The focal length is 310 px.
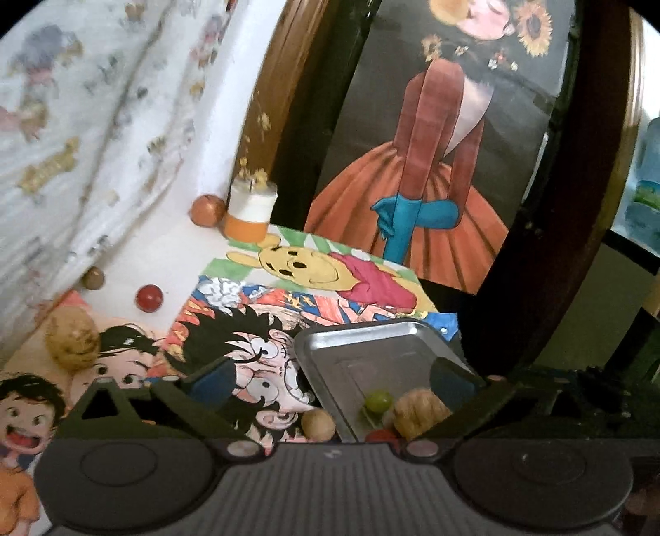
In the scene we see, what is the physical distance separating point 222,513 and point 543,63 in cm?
111.8

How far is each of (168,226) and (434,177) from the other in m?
0.66

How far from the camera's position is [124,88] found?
0.20 m

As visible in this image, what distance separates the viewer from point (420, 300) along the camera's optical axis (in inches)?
20.74

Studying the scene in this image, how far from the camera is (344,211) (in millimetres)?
810

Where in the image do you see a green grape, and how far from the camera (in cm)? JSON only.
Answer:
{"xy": [378, 401], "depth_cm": 26.6}

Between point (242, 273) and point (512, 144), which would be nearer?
point (242, 273)

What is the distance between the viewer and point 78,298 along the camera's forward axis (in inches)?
9.46

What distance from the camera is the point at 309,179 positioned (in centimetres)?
77.1

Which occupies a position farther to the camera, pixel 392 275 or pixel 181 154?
pixel 392 275

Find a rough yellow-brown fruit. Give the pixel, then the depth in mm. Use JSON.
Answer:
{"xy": [72, 340], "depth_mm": 173}

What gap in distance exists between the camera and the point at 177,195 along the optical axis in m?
0.47

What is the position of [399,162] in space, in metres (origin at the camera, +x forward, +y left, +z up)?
(0.747, -0.175, 0.325)

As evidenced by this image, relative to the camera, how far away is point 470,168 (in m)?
0.75

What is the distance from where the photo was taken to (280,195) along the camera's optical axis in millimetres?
791

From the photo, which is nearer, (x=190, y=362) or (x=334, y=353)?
(x=190, y=362)

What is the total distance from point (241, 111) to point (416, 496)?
2.034 feet

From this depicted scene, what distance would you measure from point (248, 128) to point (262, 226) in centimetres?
20.1

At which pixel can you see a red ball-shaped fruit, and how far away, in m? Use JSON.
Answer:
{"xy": [149, 298], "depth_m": 0.282}

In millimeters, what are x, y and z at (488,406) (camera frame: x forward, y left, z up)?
(75, -44, -34)

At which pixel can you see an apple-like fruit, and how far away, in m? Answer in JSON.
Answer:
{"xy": [207, 210], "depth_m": 0.508}
